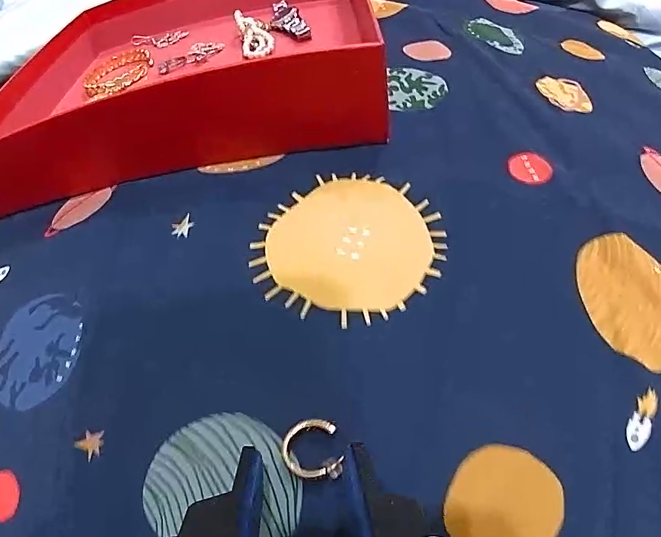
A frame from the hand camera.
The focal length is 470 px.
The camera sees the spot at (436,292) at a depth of 15.2 centimeters.
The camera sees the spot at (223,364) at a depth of 14.5 centimeters.
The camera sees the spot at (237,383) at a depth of 14.0 centimeters.
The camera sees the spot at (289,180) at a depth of 19.6 centimeters.
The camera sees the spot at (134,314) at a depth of 16.3 centimeters.
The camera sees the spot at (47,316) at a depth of 16.9 centimeters.
